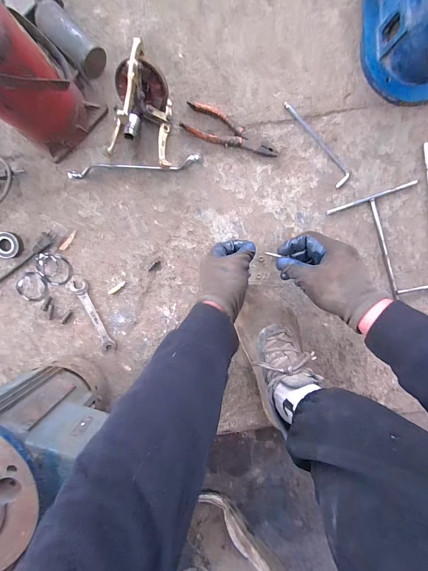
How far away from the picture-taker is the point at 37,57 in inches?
14.71

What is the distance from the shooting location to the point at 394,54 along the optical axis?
1.533 ft

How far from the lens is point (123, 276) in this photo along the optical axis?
0.544 m

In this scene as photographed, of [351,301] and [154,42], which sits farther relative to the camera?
[154,42]

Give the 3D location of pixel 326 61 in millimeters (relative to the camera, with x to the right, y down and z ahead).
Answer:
(209, -415, 500)

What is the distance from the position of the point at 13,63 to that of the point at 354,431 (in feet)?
1.900

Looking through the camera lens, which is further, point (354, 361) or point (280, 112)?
point (354, 361)

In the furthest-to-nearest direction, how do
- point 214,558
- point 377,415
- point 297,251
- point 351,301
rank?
point 214,558 > point 297,251 > point 351,301 > point 377,415

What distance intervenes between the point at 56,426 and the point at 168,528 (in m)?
0.229

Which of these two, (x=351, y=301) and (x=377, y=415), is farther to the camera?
(x=351, y=301)

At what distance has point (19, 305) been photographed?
54.8 cm

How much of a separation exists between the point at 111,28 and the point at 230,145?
29.7cm

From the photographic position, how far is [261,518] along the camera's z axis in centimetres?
61.9

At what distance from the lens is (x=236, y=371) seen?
563mm

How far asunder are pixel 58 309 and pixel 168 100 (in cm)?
45.8

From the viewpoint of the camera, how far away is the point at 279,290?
549mm

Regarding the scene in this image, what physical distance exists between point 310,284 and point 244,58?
1.465 ft

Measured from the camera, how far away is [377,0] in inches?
18.75

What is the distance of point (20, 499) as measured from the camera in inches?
11.69

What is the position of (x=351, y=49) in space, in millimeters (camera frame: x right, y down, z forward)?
(252, -434, 496)

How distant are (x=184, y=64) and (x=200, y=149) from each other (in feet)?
0.493

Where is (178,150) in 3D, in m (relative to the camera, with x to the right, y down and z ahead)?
(-0.069, -0.259, 0.523)

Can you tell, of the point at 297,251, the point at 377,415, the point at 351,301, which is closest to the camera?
the point at 377,415
